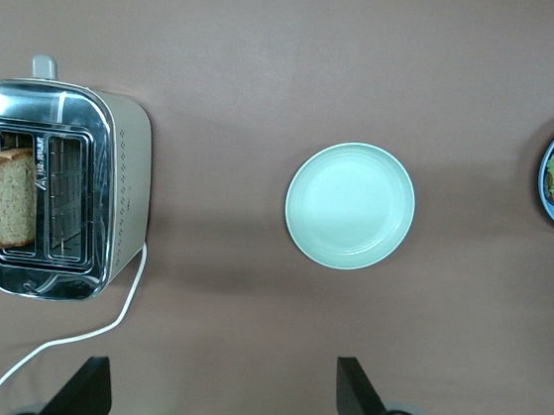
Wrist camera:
**How far must the arm move sideways so the gripper is aligned with the top bread slice at pixel (x=3, y=194) in m? Reply in plain English.**
The left/right displacement of the top bread slice at pixel (x=3, y=194) relative to the tool tip is 0.249 m to the left.

**Tool tip moves 0.6 m along its heading. Still short of the silver toaster at pixel (x=86, y=136) afterwards?**
no

**What's the planar correction from the current tool axis to the silver toaster at pixel (x=86, y=136) in m? Reply in plain English.**
Pointing the fingers straight at the silver toaster at pixel (x=86, y=136) calls for a shift of 0.165 m to the left and 0.129 m up.

**In its own camera frame, must the tool tip rise or drop to point straight at the top bread slice at pixel (x=3, y=194)? Reply in plain English.**
To line up on the top bread slice at pixel (x=3, y=194), the camera view shows the gripper should go up.

**How far ahead along the tool axis is the top bread slice at pixel (x=3, y=194) from the TCP in m? Reply in plain English.**
The approach depth from the fingertips to the top bread slice at pixel (x=3, y=194) is about 0.242 m.

